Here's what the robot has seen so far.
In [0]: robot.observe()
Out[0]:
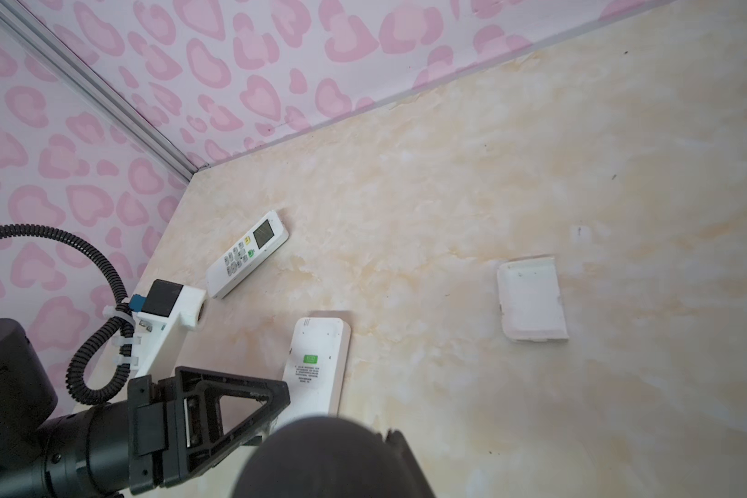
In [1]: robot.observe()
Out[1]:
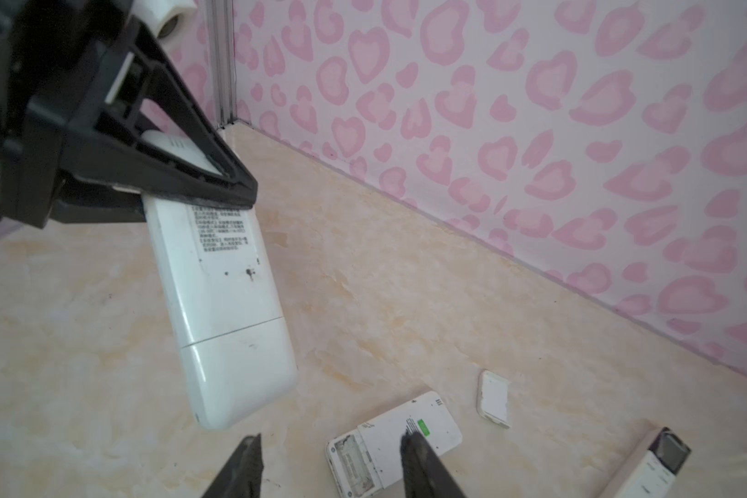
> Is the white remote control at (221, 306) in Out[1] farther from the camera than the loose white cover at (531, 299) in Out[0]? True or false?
False.
